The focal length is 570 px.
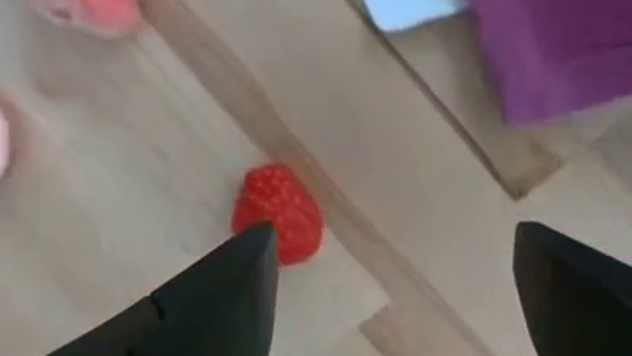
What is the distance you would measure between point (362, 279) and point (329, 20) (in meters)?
0.07

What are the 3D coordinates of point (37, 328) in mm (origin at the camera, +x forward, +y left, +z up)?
(176, 82, -44)

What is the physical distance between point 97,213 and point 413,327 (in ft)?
0.31

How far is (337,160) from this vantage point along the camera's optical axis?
15.4 cm

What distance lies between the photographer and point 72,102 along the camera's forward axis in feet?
0.53

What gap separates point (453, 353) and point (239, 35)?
0.11 meters

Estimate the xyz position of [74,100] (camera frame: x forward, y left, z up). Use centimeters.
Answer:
(16.1, 6.6, 2.1)

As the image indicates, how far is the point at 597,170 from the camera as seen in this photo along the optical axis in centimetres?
14.6

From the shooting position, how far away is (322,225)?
151 mm

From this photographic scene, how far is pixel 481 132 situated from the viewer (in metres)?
0.15

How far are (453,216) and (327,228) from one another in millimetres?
35

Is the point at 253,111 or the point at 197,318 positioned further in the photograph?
the point at 253,111

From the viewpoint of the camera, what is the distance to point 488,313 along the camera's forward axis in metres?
0.16

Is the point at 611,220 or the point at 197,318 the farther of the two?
the point at 611,220

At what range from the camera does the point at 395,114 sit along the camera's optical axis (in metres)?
0.15

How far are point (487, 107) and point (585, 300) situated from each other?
0.08 m

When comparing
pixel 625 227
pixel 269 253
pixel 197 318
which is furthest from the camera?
pixel 625 227

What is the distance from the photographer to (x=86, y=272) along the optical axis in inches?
6.72

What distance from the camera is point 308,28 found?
0.15 meters

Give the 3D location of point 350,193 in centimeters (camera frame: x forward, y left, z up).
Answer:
(15.6, -1.0, -0.4)

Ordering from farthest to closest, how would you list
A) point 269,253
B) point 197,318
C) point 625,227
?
point 625,227 > point 269,253 > point 197,318

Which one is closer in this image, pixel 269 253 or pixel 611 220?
pixel 269 253

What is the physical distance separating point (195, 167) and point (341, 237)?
0.04m
